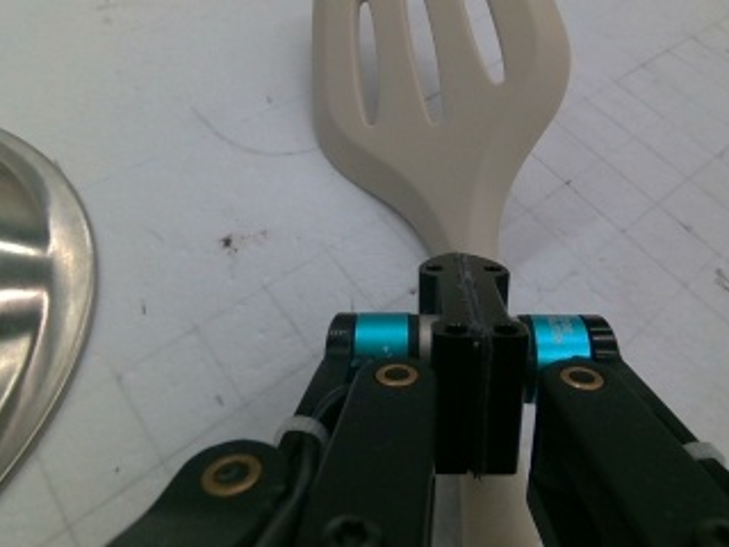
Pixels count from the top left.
Does the surface at <74, 265> lie beyond 2.8 inches of the camera?
Yep
The surface at <162, 160>: less than 3.6 inches from camera?
Nope
What's nearer the camera in this picture, the surface at <310, 258> or the surface at <201, 434>?
surface at <201, 434>
the surface at <386, 26> further from lens than the surface at <124, 349>
Yep
Range to the surface at <80, 484>? (in inches) Leave out the unit.
4.3
